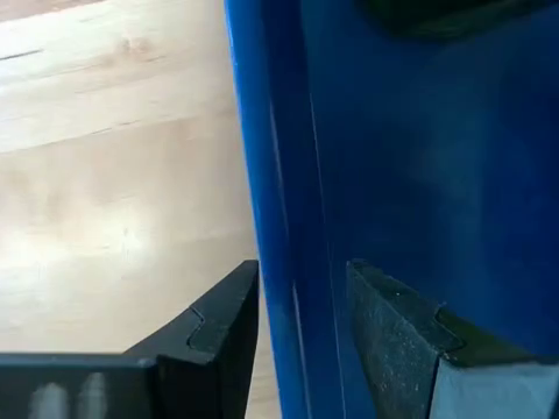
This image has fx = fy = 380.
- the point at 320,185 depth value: 5.3 in
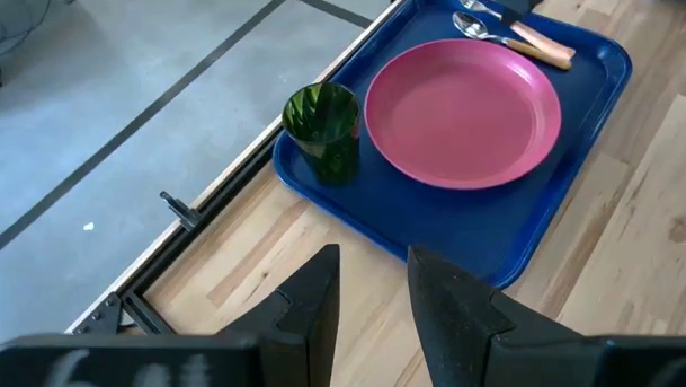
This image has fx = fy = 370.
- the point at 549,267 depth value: 16.2 in
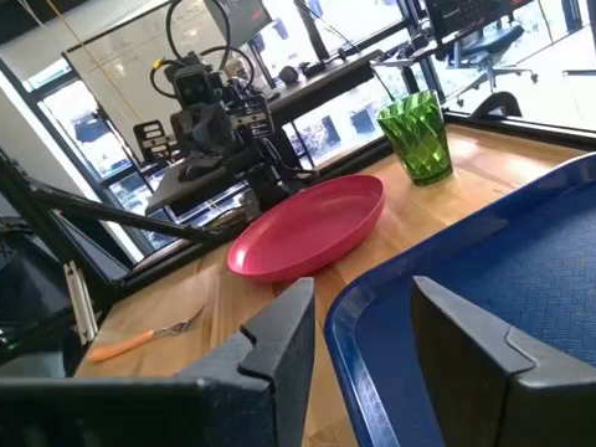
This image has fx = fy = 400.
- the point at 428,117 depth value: 21.0 in
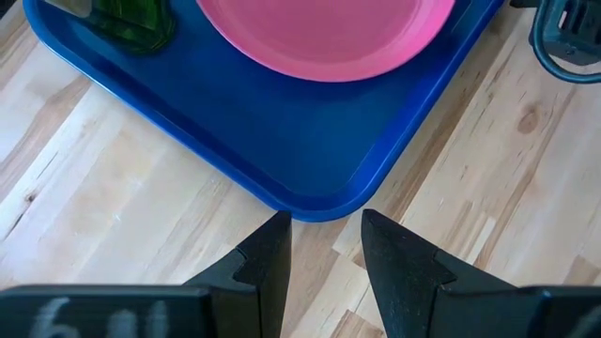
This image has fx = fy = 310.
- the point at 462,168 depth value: 12.2 in
